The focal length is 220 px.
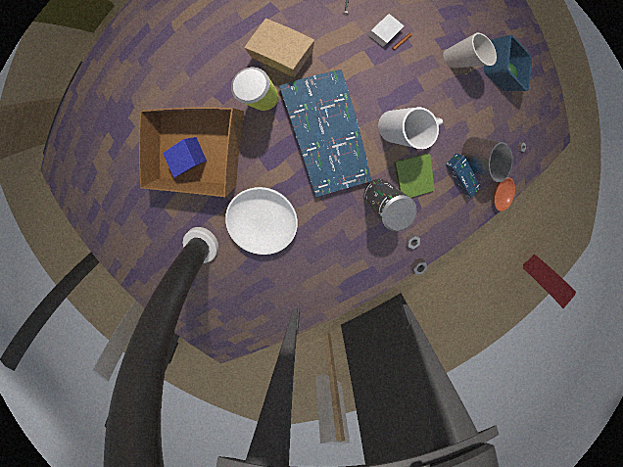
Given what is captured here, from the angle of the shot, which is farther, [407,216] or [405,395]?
[405,395]

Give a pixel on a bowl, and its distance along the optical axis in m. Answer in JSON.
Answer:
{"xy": [261, 220], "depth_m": 0.462}

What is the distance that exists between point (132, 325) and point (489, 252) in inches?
143.65

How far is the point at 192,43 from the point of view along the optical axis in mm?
275

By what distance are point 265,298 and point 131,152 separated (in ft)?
1.693

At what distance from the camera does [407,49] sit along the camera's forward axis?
0.303 metres

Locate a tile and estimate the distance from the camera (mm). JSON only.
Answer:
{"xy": [414, 175], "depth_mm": 423}

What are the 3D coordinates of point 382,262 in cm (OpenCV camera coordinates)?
(18.2, 7.5, 53.5)

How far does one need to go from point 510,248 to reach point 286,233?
2.583 meters

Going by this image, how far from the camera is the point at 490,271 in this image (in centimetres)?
182.5

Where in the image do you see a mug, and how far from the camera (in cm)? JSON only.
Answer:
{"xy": [415, 127], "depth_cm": 35.0}

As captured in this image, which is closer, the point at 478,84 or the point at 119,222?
the point at 478,84

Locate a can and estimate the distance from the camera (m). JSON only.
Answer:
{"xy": [255, 89], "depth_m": 0.235}

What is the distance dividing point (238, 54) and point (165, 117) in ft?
0.655

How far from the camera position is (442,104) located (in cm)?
35.7

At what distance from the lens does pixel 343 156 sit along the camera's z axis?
1.282 ft

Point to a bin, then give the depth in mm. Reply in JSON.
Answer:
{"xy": [209, 139], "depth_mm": 376}

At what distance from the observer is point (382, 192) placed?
367 millimetres

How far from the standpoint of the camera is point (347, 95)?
0.337 meters

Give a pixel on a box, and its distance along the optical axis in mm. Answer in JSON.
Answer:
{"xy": [327, 131], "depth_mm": 368}

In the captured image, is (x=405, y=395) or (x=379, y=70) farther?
(x=405, y=395)

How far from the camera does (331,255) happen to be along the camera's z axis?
516 mm

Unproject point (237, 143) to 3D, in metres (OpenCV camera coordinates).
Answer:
(-0.139, -0.169, 0.370)
